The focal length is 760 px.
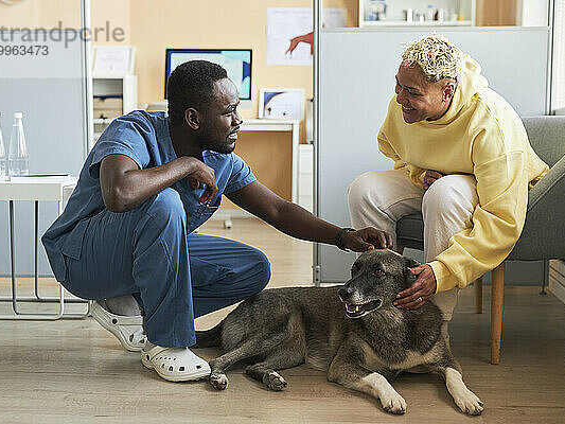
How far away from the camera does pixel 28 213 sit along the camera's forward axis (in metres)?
3.41

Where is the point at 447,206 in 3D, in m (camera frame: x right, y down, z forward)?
(0.49, -0.02, 2.25)

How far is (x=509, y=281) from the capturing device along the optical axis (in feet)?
11.1

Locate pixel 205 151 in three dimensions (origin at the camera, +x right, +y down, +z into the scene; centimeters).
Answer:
(-24, -19, 230)

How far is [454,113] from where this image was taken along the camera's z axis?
92.4 inches

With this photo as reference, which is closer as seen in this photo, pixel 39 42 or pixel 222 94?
pixel 222 94

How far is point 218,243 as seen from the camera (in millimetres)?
2482

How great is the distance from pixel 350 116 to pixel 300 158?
10.3ft

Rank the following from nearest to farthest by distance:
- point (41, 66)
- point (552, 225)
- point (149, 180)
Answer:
point (149, 180)
point (552, 225)
point (41, 66)

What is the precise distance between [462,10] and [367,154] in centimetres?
90

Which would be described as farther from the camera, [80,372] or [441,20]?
[441,20]

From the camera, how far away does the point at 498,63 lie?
3.21m

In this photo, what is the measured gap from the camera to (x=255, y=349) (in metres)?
2.20

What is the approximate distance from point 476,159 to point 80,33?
6.18 ft

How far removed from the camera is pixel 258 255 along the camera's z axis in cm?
249

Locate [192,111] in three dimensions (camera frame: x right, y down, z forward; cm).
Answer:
(-26, -29, 218)

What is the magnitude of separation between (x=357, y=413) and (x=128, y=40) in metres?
5.50

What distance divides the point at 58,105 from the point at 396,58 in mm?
1490

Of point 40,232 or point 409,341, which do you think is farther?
point 40,232

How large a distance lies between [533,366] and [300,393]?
2.54 feet

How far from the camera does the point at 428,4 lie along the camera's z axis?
3813 mm

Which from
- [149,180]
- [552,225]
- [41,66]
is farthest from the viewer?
[41,66]

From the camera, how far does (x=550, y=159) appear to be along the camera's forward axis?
112 inches
